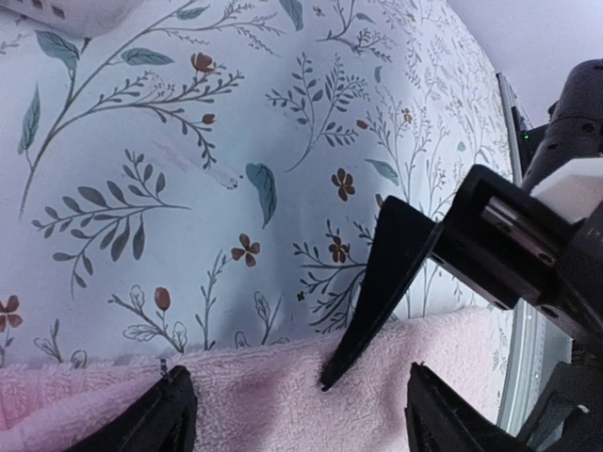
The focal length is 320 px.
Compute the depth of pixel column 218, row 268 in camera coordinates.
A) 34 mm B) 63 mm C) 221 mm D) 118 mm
D
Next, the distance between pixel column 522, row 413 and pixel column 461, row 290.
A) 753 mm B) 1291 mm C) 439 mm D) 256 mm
D
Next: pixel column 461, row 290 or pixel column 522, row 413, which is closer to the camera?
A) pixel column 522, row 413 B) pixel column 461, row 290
B
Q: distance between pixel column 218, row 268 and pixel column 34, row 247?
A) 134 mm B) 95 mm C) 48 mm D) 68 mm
D
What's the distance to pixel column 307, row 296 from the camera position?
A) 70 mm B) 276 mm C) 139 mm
C
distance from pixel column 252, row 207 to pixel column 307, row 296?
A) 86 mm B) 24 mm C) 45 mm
C
